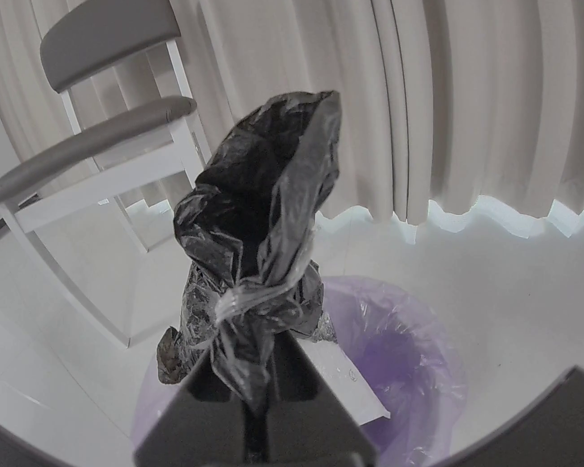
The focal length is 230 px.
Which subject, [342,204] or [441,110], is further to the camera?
[342,204]

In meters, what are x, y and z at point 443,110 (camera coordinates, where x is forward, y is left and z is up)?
(0.457, -0.368, 0.267)

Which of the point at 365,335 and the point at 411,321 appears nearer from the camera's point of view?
the point at 411,321

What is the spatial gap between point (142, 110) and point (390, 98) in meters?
0.466

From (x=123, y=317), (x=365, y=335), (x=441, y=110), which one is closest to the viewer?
(x=365, y=335)

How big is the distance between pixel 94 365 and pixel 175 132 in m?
0.576

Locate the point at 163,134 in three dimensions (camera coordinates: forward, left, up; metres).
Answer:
(0.247, 0.162, 0.124)

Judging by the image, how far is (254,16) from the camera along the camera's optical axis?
1.326 ft

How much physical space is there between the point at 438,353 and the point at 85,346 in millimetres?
725

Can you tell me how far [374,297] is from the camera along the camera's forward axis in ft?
0.736

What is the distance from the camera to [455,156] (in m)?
0.486

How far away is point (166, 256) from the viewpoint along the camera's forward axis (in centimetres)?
69.7

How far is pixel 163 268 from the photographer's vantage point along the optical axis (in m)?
0.652

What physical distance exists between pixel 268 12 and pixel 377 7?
0.257 metres

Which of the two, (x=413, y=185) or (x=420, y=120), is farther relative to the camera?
(x=413, y=185)

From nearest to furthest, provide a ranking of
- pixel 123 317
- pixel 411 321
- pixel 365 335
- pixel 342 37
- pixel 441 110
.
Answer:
pixel 411 321, pixel 365 335, pixel 342 37, pixel 441 110, pixel 123 317

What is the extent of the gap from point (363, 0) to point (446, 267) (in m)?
0.583

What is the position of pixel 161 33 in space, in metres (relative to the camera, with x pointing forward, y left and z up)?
(0.377, 0.306, 0.484)

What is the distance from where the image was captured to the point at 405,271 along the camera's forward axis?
1.709 ft

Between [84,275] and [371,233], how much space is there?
0.993 meters

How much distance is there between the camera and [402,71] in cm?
37.3

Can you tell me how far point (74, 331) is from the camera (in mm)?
469

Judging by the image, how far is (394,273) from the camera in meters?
0.523
